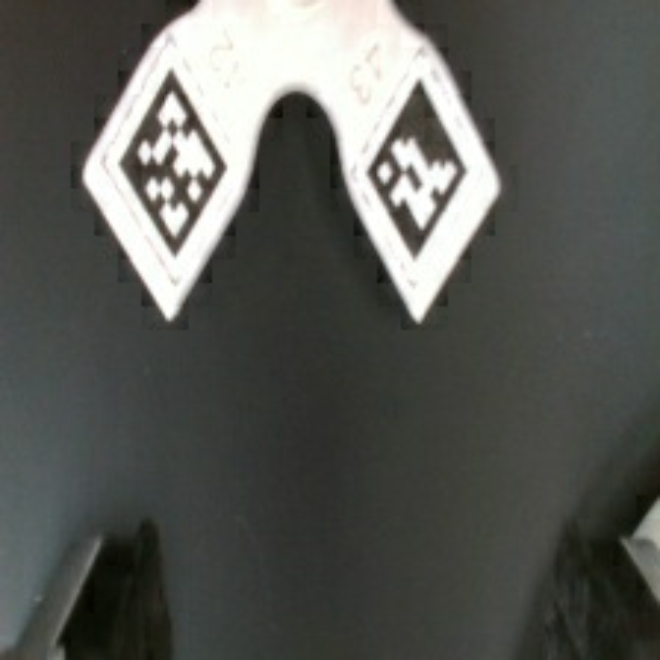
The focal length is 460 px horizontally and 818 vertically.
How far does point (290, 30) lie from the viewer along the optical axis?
4.56 inches

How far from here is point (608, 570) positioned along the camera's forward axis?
0.073 metres

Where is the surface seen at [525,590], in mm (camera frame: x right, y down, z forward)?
(63, 49, 154)

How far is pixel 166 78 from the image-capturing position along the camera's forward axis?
0.116m

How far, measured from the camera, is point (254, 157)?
132mm

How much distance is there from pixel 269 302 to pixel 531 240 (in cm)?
7.9

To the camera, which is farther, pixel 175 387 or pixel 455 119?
pixel 175 387

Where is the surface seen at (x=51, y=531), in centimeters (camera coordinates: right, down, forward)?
(-8.7, 3.6, 14.3)

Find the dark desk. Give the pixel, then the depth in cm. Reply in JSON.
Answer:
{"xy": [325, 413], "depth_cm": 14.3}

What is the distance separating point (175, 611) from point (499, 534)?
105 millimetres

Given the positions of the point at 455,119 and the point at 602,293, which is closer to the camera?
the point at 455,119

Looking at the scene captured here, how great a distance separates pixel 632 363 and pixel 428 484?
6.7 cm

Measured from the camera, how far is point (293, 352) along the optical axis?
14.0cm

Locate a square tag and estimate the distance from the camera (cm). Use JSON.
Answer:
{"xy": [413, 169], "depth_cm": 12.1}

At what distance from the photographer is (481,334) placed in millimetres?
142

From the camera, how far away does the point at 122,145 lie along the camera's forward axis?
121mm

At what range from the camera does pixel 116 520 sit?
0.143 m

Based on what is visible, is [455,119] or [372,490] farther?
[372,490]

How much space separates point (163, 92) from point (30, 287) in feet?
0.177
